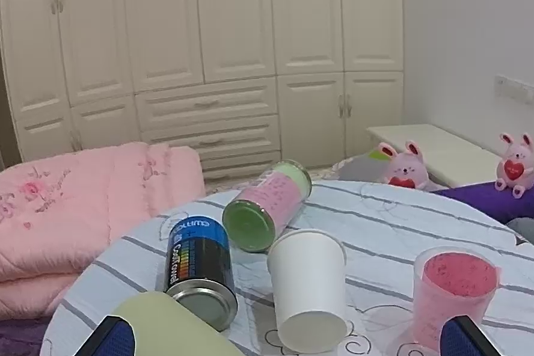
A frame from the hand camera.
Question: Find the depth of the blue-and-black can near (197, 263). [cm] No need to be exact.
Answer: 30 centimetres

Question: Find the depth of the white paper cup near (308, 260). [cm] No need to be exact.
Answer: 29 centimetres

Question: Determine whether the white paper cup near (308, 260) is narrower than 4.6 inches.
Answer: yes

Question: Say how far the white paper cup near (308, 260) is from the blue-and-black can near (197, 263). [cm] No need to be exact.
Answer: 9 centimetres

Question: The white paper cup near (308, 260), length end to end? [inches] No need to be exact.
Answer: 4 inches

